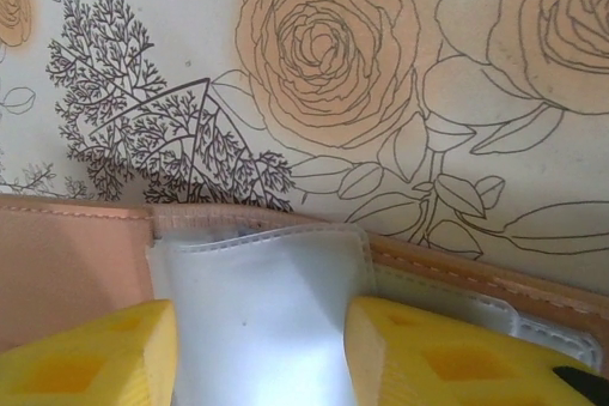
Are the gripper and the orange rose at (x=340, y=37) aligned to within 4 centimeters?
no
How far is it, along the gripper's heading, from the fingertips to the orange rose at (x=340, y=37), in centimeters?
1.3
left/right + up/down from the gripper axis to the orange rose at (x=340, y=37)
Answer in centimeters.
1.3 right; 5.3 up
